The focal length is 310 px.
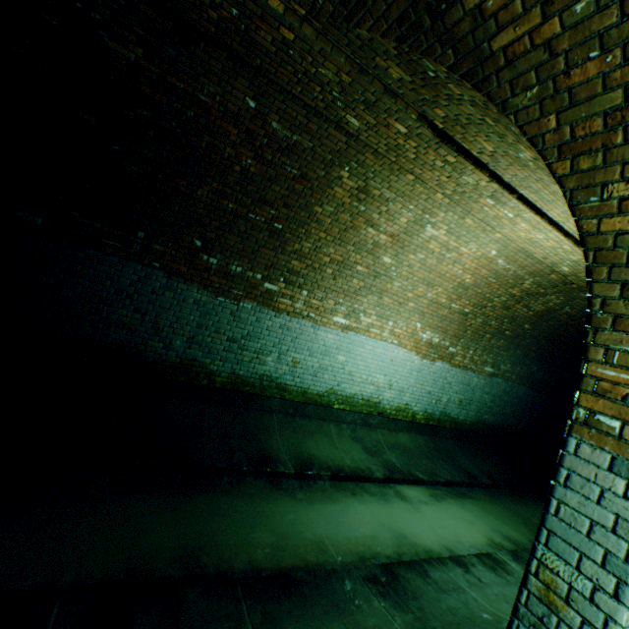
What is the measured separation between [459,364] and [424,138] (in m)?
6.16

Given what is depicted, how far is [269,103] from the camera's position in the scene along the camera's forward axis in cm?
383

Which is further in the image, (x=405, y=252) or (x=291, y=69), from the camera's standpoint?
(x=405, y=252)

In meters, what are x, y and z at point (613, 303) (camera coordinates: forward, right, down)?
(1.78, 1.70, -0.06)

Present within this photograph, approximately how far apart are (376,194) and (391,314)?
9.09 feet

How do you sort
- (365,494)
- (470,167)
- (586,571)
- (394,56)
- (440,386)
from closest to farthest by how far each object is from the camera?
(586,571), (394,56), (470,167), (365,494), (440,386)

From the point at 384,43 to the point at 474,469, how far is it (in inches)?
326

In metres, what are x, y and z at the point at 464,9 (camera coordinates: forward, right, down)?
(1.97, 0.94, -1.91)

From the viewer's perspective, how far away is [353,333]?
21.6 ft

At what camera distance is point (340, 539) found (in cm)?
380

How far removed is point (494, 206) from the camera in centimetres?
450

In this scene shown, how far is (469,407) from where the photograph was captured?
8570 millimetres

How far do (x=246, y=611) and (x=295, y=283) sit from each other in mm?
4440

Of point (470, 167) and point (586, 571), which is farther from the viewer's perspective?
point (470, 167)

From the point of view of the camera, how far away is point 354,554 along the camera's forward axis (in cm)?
361

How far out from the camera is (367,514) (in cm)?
448

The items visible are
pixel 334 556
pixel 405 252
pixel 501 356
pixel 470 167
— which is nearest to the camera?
pixel 334 556

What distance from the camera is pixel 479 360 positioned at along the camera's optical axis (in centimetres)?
838

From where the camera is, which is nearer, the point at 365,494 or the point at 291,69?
the point at 291,69

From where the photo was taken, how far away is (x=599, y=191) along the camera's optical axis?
5.98 feet

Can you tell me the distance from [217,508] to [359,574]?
168 centimetres

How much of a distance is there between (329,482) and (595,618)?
3.83 m

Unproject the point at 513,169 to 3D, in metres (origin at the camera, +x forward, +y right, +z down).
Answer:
(3.63, 2.30, -1.67)
